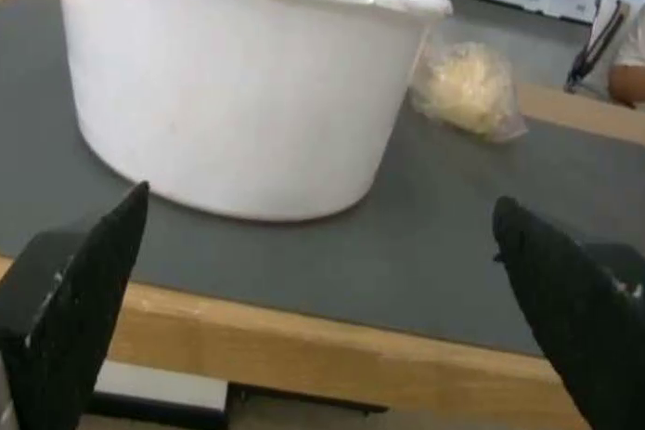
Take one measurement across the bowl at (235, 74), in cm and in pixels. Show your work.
Physical span: about 17.2 cm
Edge pixels: (62, 22), (394, 123)
Apparent span = sqrt((394 - 62)^2 + (123 - 22)^2) = 347 px
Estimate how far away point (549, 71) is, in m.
3.198
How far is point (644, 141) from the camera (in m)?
0.622
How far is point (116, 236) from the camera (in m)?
0.109
